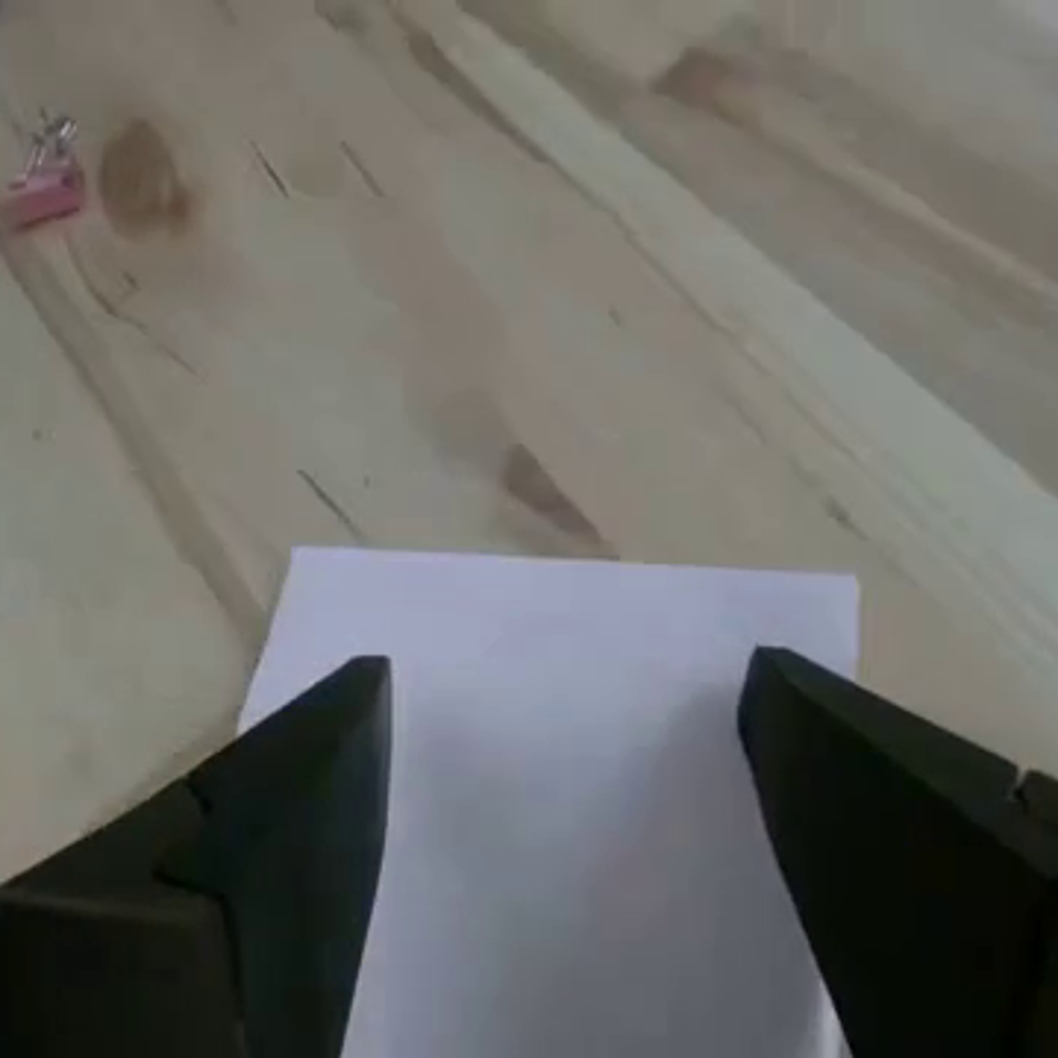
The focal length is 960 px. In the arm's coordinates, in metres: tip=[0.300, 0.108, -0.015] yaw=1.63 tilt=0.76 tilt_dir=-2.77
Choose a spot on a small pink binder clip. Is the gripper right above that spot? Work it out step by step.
Small pink binder clip: at (45, 195)
Spot straight below the gripper: (593, 697)
Error right in the picture: about -0.089 m
Error up in the picture: about 0.087 m
Picture right, in the arm's axes = (cos(yaw), sin(yaw)) = (cos(1.63), sin(1.63)) = (-0.059, 0.998)
Picture up, in the arm's axes = (-sin(yaw), cos(yaw)) = (-0.998, -0.059)
Move = error right * picture right + error up * picture up = -0.089 * (-0.059, 0.998) + 0.087 * (-0.998, -0.059) = (-0.082, -0.094) m
New position = tip + move = (0.300, 0.108) + (-0.082, -0.094) = (0.218, 0.014) m
Length of the move = sqrt((-0.082)^2 + (-0.094)^2) = 0.125 m
Lined up (within 0.02 m)? 0.125 >= 0.02, so no
